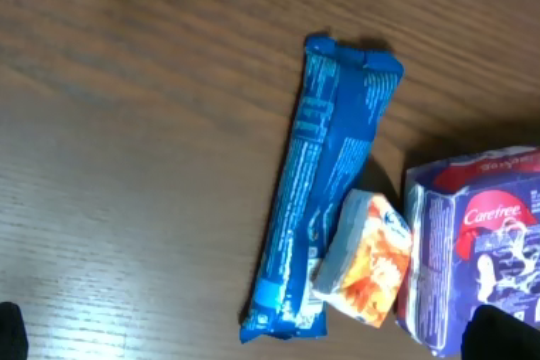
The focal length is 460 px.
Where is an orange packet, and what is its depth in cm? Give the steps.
Pixel: (366, 262)
Edge pixels: (344, 312), (389, 203)
Size in pixels = sqrt((389 - 344)^2 + (312 - 203)^2) = 118 px
Real size: about 7.1 cm
Depth = focal length * real size / size in pixels = 460 * 7.1 / 118 = 27.7 cm
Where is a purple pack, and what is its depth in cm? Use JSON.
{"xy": [502, 245], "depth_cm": 28.6}
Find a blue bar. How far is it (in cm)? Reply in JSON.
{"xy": [318, 196], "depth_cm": 28.1}
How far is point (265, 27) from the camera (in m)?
0.272
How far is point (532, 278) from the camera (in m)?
0.300
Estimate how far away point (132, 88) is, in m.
0.260
